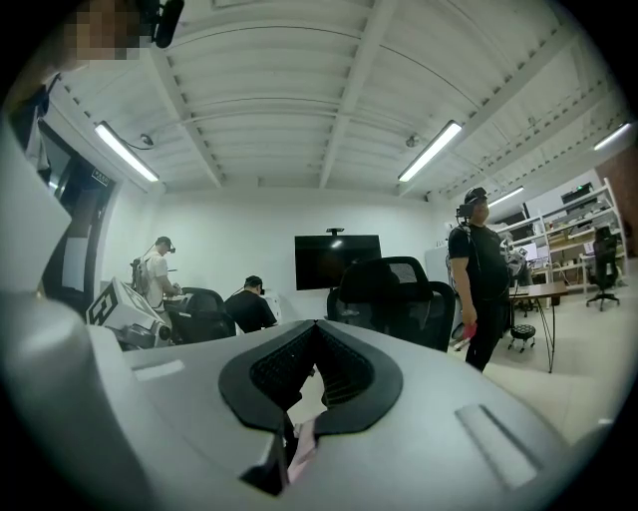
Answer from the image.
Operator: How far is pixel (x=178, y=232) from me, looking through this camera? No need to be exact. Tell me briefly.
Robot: The range from the camera to pixel (x=178, y=232) is 210 cm.
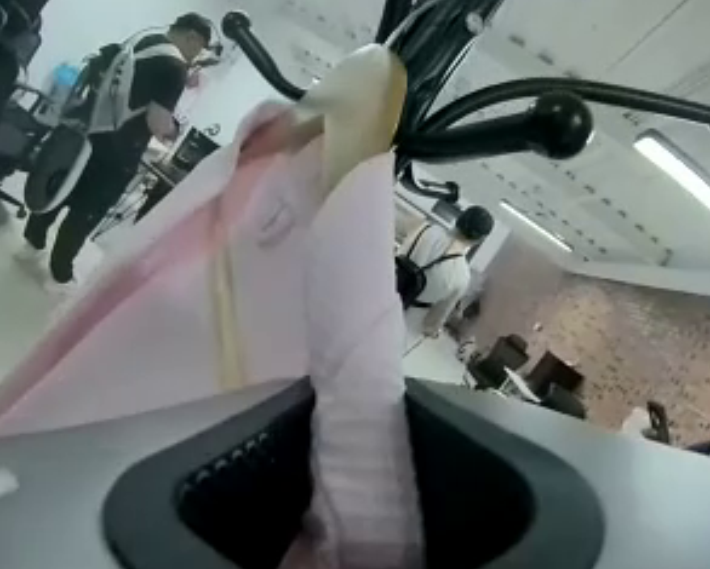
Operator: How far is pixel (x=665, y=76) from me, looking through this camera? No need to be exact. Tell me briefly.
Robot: The range from the camera to pixel (x=665, y=76) is 141 cm.
